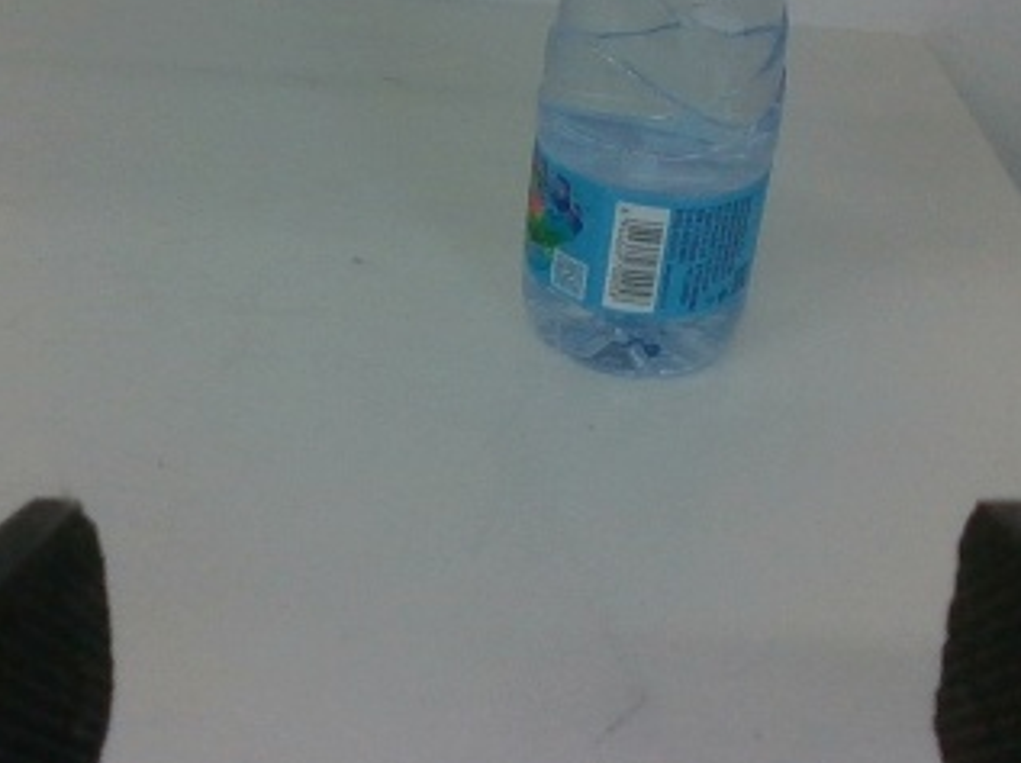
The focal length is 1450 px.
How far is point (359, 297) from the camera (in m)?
0.44
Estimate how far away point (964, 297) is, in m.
0.47
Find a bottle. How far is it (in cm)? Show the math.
Location: (671, 24)
Edges: (550, 42), (785, 79)
Size in pixels = √((785 − 550)² + (79 − 42)²) = 238 px
Actual size ≈ 6.3 cm
Distance = focal length × actual size / size in pixels = 1450 × 6.3 / 238 = 38.4 cm
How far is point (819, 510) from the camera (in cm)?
37.6
